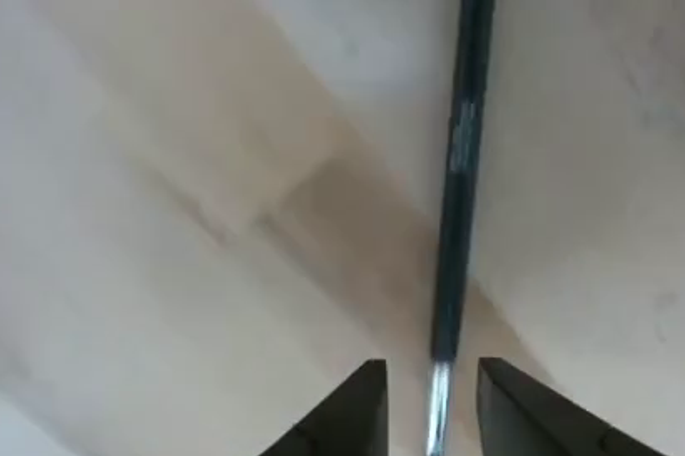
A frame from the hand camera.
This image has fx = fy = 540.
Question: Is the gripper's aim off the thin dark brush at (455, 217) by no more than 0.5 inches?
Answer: no

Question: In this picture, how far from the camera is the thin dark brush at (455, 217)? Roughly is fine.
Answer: I'd say 4 inches.

